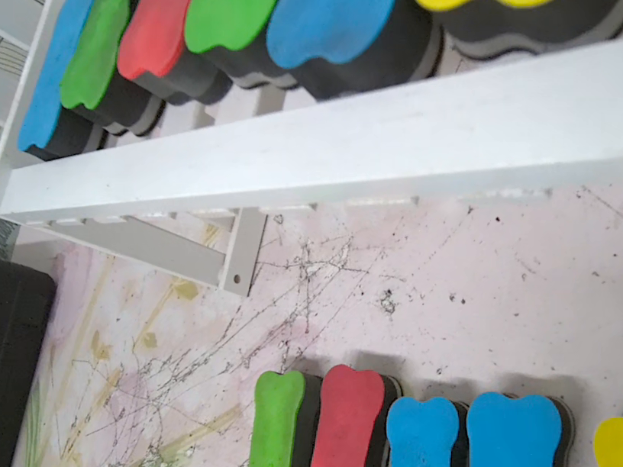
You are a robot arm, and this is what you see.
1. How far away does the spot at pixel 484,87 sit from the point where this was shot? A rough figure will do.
It's 0.10 metres away.
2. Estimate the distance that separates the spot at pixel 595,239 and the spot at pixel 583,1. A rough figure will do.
Estimated: 0.15 metres.
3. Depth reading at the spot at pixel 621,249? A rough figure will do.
0.20 metres.
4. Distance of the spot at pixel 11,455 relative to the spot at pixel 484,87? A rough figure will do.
Around 0.55 metres.
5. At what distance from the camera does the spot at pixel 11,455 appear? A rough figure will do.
Roughly 0.50 metres from the viewpoint.
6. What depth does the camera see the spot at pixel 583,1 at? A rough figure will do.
Around 0.08 metres.
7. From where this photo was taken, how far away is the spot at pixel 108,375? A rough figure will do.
Around 0.44 metres.
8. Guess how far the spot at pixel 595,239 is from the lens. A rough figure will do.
Depth: 0.21 metres.
